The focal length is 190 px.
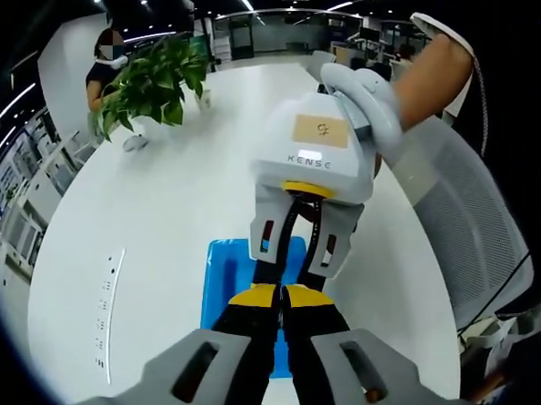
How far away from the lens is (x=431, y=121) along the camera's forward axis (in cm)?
27.7

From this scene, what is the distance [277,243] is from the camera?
0.151m

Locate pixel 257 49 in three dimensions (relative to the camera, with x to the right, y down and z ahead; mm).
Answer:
(-474, -4854, 4664)

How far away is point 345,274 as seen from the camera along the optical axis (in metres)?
0.243

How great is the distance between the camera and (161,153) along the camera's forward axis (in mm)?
497

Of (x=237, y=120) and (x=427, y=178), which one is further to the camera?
(x=237, y=120)

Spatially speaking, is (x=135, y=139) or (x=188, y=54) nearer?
(x=188, y=54)

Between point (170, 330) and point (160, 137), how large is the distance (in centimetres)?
60.8

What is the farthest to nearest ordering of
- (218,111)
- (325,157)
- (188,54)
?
(218,111) → (188,54) → (325,157)

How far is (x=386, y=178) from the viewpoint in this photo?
0.357 meters

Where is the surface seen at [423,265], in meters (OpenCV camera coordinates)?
(0.245, 0.105, 0.225)

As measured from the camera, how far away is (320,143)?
0.081 m

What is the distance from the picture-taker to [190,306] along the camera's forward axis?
22.7 cm

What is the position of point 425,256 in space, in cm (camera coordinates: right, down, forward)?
(25.9, 9.3, 23.4)

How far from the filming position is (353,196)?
94mm

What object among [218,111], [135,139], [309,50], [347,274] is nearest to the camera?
[347,274]

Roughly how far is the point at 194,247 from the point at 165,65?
17.20 inches

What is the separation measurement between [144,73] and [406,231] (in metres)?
0.702

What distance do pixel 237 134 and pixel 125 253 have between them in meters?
0.413

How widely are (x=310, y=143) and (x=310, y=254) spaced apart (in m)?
0.093

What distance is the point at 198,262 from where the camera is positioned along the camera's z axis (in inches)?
10.76

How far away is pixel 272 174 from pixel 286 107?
3.7cm

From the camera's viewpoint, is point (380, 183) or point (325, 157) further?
point (380, 183)
